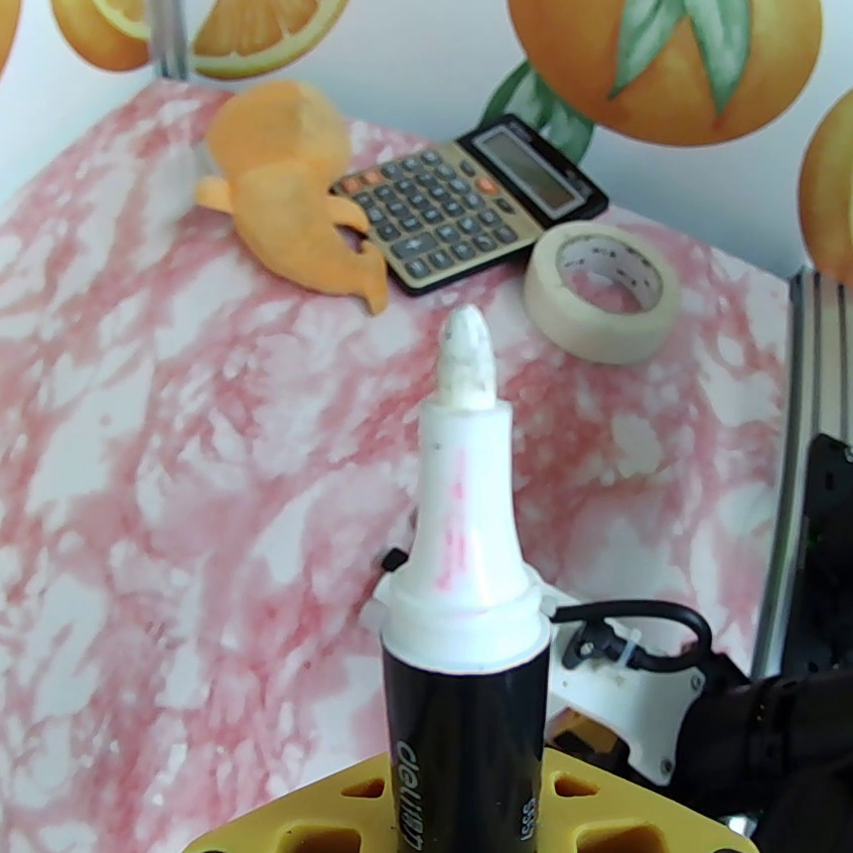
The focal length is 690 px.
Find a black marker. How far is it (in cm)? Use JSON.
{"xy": [468, 629], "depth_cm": 5.2}
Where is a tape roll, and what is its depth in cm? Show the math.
Location: (589, 332)
Edge pixels: (527, 268), (675, 318)
Apparent size = √((675 - 527)² + (318 - 268)²) = 156 px
True size ≈ 11.1 cm
Depth = focal length · true size / apparent size = 690 · 11.1 / 156 = 49.1 cm
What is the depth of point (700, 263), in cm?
56.0
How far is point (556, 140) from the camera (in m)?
0.596
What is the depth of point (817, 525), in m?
0.425
